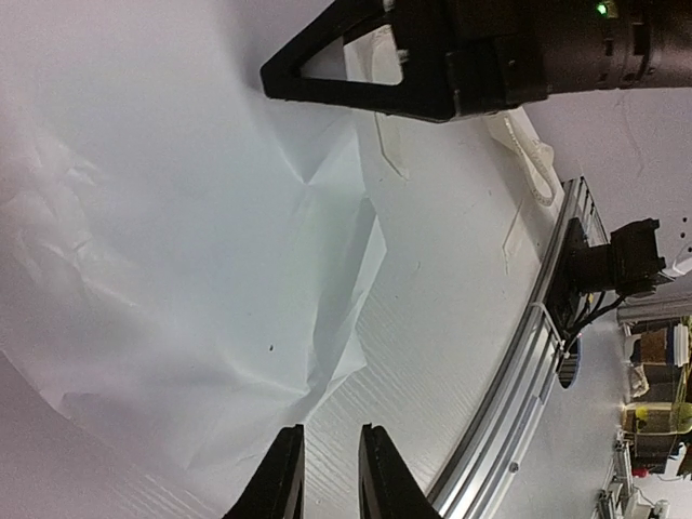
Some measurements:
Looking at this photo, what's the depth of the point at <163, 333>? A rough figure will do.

Estimated at 17 cm.

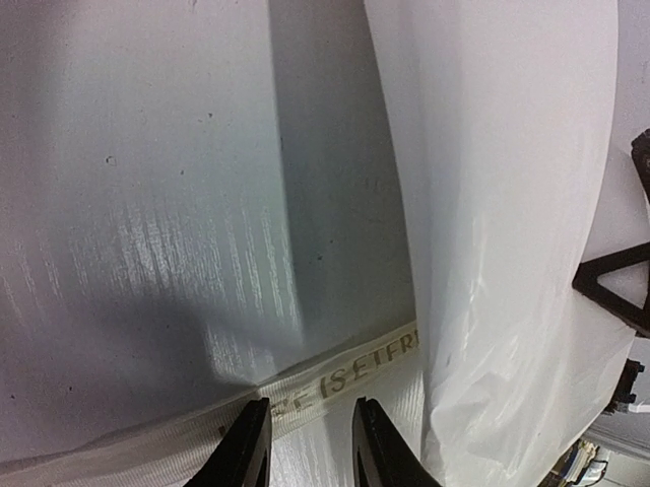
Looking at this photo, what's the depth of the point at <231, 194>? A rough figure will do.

Estimated at 8 cm.

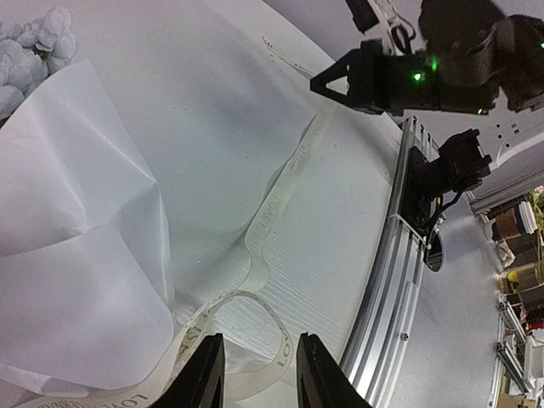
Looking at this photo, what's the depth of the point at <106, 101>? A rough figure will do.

Estimated at 17 cm.

